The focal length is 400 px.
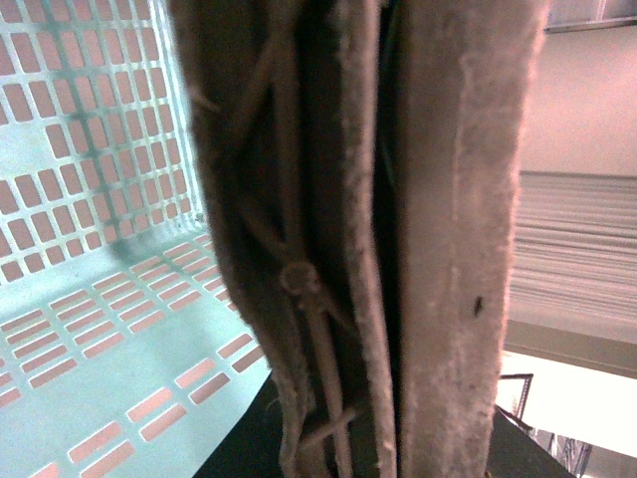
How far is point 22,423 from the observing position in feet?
0.681

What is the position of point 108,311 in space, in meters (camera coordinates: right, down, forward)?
(-0.148, 0.047, 0.279)

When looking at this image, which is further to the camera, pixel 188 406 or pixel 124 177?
pixel 124 177

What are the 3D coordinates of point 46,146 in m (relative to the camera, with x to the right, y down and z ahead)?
(-0.184, -0.066, 0.266)

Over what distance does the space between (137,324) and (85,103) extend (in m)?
0.158

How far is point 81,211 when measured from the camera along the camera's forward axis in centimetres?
29.5

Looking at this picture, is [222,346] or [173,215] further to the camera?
[173,215]

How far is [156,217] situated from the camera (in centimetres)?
34.1

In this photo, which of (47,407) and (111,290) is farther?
(111,290)

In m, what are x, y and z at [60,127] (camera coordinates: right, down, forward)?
(-0.176, -0.079, 0.268)

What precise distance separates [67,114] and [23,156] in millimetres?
40

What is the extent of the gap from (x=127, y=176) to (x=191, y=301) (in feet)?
0.374

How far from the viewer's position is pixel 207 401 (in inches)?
8.60

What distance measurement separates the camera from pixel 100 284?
30.4cm

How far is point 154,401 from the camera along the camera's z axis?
219 millimetres

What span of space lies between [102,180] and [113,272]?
72 millimetres

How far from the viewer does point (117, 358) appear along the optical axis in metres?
0.243

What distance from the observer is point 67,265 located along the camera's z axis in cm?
29.9

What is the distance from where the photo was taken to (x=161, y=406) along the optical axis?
0.710ft

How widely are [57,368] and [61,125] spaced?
6.28 inches

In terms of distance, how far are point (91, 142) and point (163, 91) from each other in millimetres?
70
